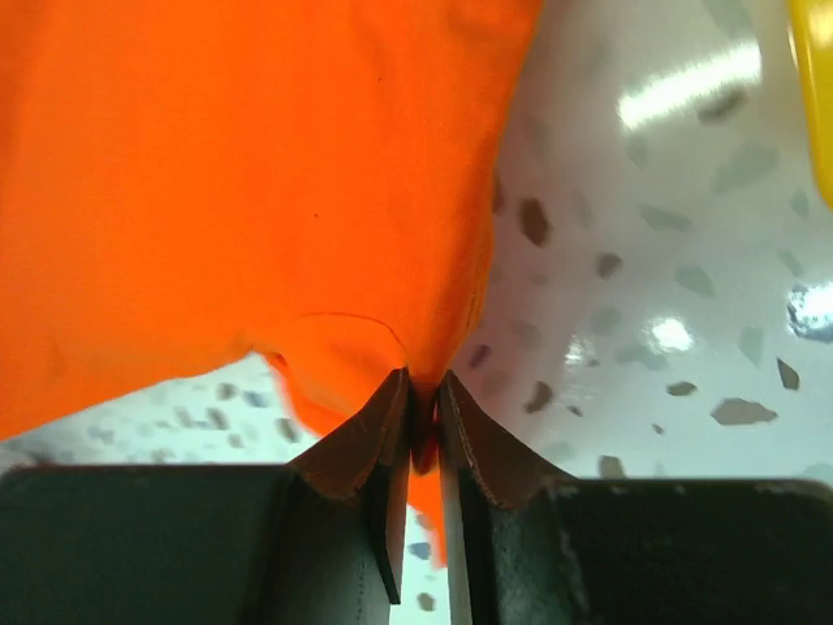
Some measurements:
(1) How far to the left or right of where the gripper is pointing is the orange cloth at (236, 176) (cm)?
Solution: 10 cm left.
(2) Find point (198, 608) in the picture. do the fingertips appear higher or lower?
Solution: Higher.
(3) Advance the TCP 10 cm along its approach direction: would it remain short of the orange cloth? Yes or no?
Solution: Yes.
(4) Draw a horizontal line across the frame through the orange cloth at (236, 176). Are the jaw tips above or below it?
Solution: Below.
